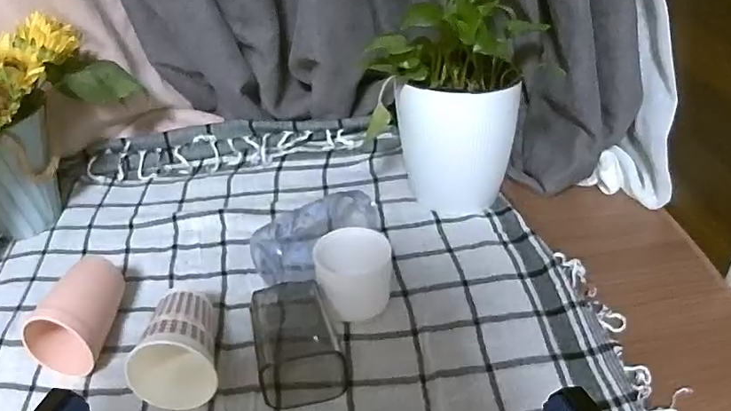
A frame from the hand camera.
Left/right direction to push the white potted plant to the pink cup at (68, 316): left.
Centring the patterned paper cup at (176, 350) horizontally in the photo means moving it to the right.
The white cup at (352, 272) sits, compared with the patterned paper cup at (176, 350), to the right in the photo.
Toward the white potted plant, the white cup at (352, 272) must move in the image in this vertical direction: up.
